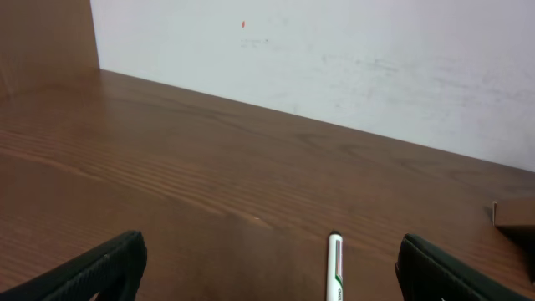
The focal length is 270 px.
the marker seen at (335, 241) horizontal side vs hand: Right.
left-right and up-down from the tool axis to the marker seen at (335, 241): 7.5 centimeters right, 15.3 centimeters down.
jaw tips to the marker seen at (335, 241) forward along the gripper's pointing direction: 15.8 centimeters.
